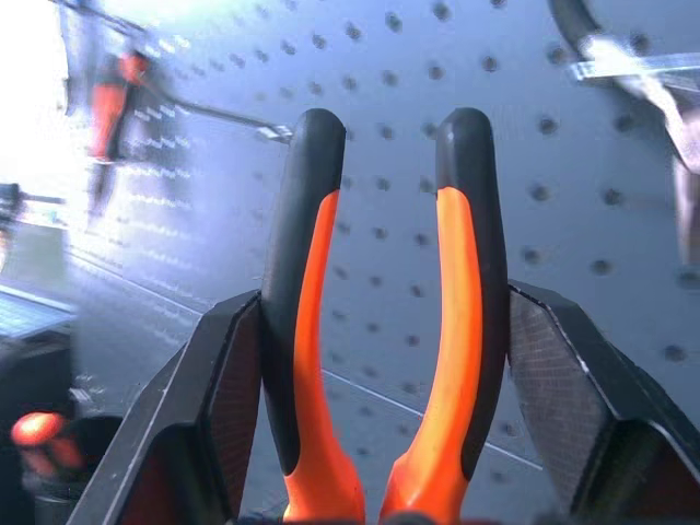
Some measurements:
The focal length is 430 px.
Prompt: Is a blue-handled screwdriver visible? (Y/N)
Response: N

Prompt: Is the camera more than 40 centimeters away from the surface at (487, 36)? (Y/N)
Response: N

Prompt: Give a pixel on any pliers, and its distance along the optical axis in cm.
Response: (461, 317), 8.7 centimeters

